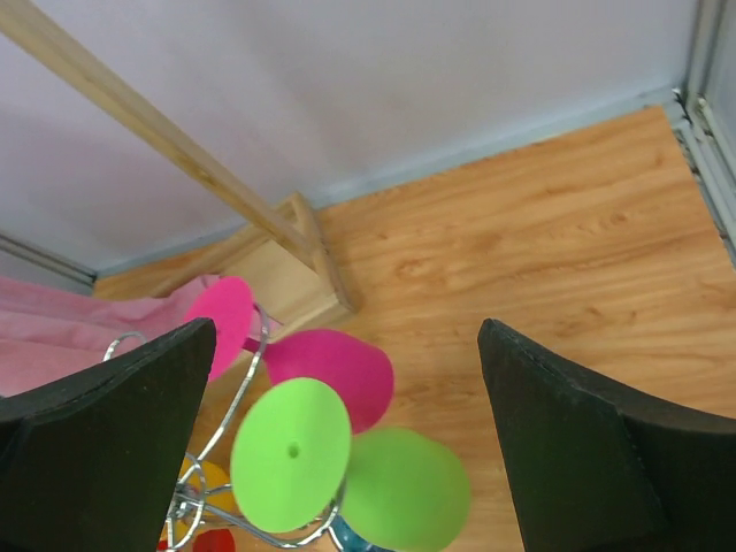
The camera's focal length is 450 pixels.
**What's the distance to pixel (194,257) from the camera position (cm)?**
88.5 cm

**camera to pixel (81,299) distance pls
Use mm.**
755 mm

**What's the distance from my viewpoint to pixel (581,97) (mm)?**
614 mm

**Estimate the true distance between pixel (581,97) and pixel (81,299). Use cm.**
84.7 cm

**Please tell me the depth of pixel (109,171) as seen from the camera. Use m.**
0.737 m

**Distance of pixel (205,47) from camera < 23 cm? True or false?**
False

